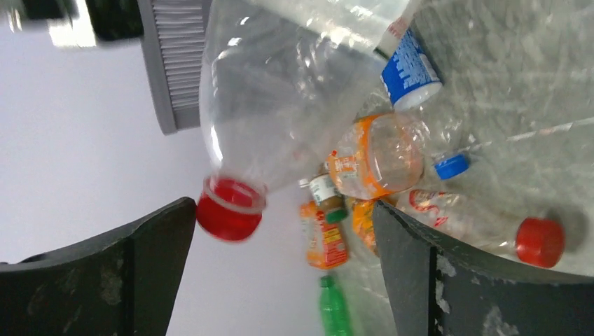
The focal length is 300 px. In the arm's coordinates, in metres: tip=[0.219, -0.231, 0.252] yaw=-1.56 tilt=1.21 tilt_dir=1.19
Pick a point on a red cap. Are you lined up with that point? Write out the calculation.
Red cap: pixel (541, 236)
Spot straight below the gripper: (283, 205)
Offset right in the picture ≈ 0.018 m
Offset up in the picture ≈ -0.075 m
Picture right, in the arm's axes = (cos(yaw), sin(yaw)) = (cos(-1.56), sin(-1.56)) = (0.011, -1.000)
Picture up, in the arm's axes = (-sin(yaw), cos(yaw)) = (1.000, 0.011)
Move = offset right * picture right + offset up * picture up = 0.018 * (0.011, -1.000) + (-0.075) * (1.000, 0.011) = (-0.075, -0.019) m
Target = tip + move = (0.219, -0.231) + (-0.075, -0.019) = (0.144, -0.250) m
Length of the move = sqrt((-0.075)^2 + (-0.019)^2) = 0.077 m
Lined up (within 0.02 m)? 0.077 >= 0.02, so no
